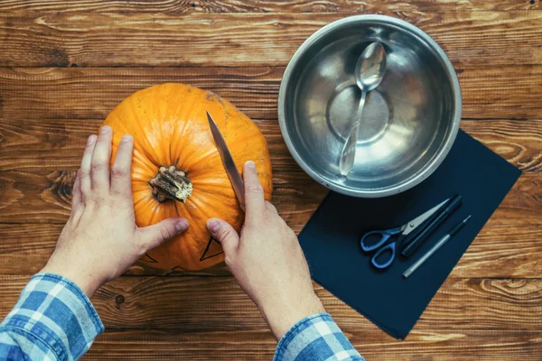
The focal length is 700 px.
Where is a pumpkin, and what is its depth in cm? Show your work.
Position in the image: (185, 166)
Endpoints: (171, 83), (203, 267)
Size in the image = √((203 − 171)² + (267 − 83)²) = 187 px
Actual size ≈ 23.9 cm
Distance from the camera = focal length × actual size / size in the image = 700 × 23.9 / 187 = 89.5 cm
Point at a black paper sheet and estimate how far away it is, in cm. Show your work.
Position in the image: (393, 212)
Endpoints: (328, 290), (505, 161)
Size in the image = √((505 − 328)² + (290 − 161)²) = 219 px
Actual size ≈ 32.5 cm
Distance from the camera = focal length × actual size / size in the image = 700 × 32.5 / 219 = 103.9 cm
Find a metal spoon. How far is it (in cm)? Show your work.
Position in the image: (366, 84)
Endpoints: (342, 174), (377, 42)
Size in the image = √((377 − 342)² + (174 − 42)²) = 137 px
Actual size ≈ 19.4 cm
Distance from the camera = focal length × actual size / size in the image = 700 × 19.4 / 137 = 99.1 cm
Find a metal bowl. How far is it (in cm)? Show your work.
Position in the image: (387, 115)
Endpoints: (280, 93), (459, 118)
Size in the image = √((459 − 280)² + (118 − 93)²) = 181 px
Actual size ≈ 25.9 cm
Distance from the camera = focal length × actual size / size in the image = 700 × 25.9 / 181 = 100.2 cm
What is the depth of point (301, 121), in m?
1.007
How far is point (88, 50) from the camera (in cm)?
104.6
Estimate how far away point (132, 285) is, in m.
1.043
